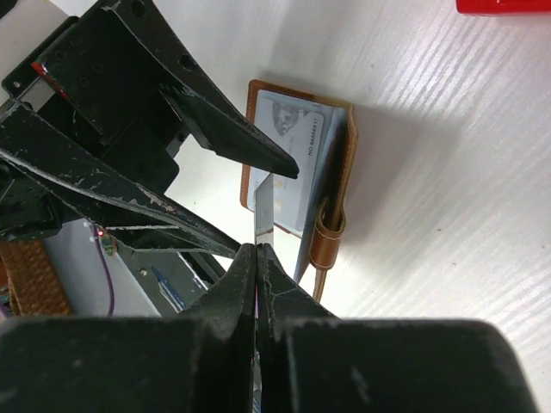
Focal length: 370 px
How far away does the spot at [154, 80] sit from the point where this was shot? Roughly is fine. about 8 inches
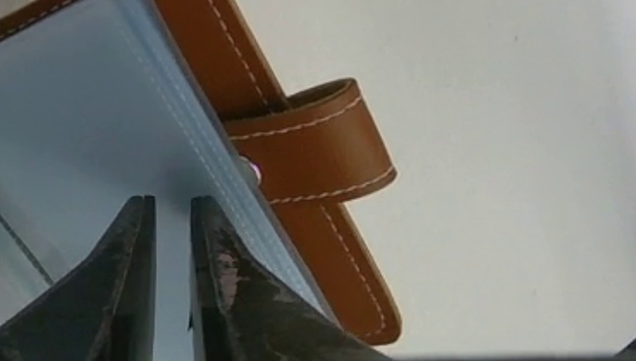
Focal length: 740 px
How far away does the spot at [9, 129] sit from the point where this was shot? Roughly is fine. about 6 inches
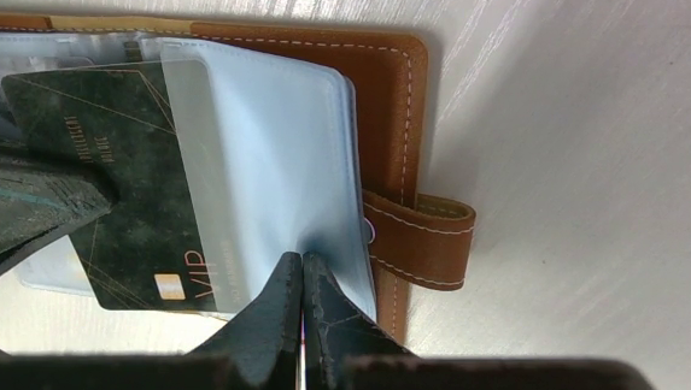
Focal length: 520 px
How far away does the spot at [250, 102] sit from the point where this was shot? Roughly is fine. about 5 inches
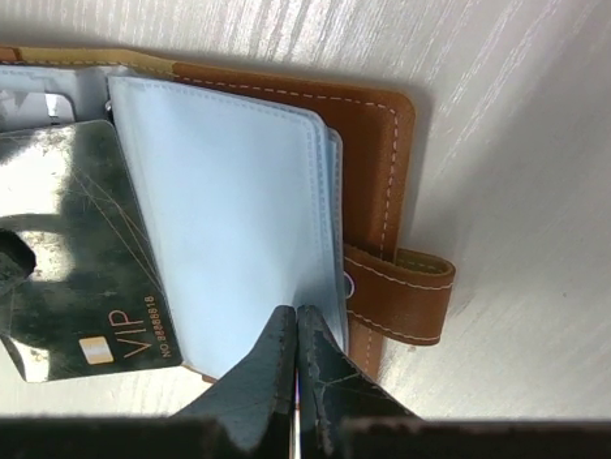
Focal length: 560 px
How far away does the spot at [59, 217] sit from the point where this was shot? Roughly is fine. about 6 inches
